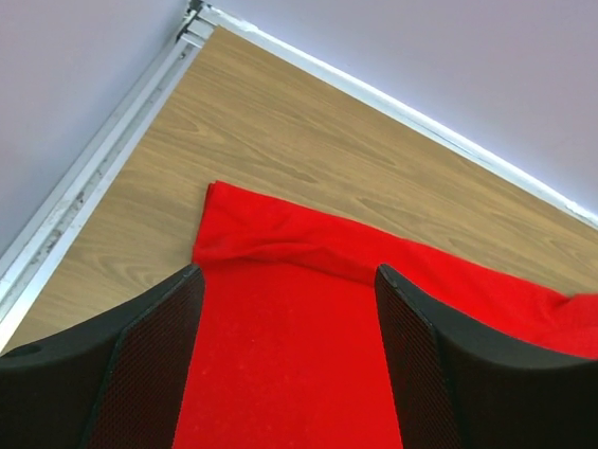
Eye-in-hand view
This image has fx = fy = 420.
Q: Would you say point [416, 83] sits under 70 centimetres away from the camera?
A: Yes.
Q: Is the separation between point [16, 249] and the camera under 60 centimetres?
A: Yes.
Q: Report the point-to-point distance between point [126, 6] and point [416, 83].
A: 35.1 centimetres.
